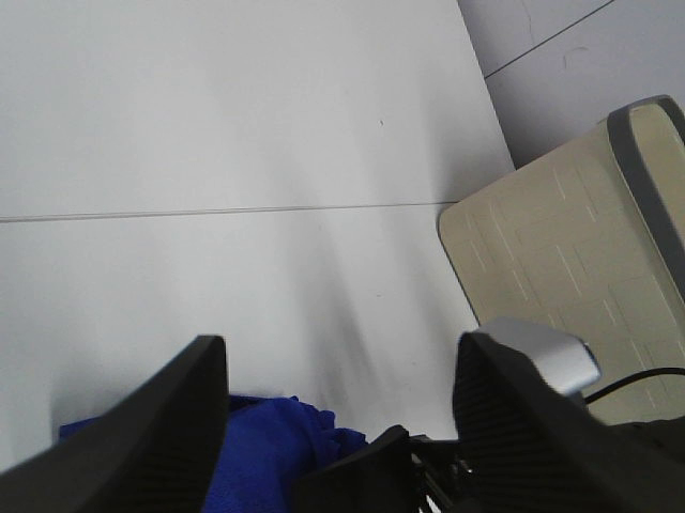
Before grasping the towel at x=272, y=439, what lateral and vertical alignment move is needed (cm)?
3.8 cm to the left, 15.5 cm down
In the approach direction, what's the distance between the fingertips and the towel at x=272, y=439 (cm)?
15.1 cm
